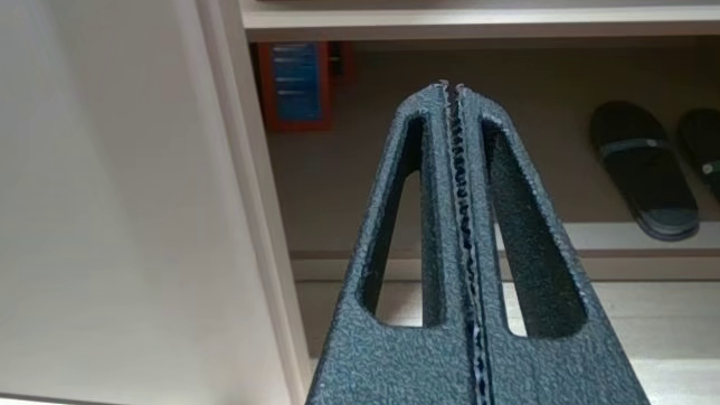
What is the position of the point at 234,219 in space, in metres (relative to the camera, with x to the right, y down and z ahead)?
(-0.115, 0.015, 0.660)

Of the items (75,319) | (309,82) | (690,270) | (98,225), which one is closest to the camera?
(98,225)

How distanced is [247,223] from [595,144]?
650mm

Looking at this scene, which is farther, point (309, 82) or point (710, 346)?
point (309, 82)

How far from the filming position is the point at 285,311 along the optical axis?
75.5 centimetres

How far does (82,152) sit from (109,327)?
0.834 feet

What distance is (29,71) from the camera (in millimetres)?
571

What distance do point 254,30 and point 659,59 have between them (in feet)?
2.605

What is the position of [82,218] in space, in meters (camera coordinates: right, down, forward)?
(-0.262, 0.015, 0.685)

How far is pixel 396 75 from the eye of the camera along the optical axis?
126.1 cm

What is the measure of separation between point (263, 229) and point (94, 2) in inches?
9.98

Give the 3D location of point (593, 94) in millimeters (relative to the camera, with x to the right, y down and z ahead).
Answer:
(391, -181, 1184)

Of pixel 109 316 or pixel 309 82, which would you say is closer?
pixel 109 316

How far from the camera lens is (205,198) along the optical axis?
0.646 meters

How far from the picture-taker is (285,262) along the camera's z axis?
72.5cm

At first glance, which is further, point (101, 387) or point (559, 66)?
point (559, 66)

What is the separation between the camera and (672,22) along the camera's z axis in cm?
72.1

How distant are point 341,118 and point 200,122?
62.9 centimetres

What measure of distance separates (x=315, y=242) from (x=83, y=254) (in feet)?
1.251

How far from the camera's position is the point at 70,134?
0.613m

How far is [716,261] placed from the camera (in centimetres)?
96.8

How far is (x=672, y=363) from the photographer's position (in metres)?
0.917

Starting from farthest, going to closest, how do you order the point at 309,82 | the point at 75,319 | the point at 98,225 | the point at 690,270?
the point at 309,82 > the point at 690,270 > the point at 75,319 > the point at 98,225
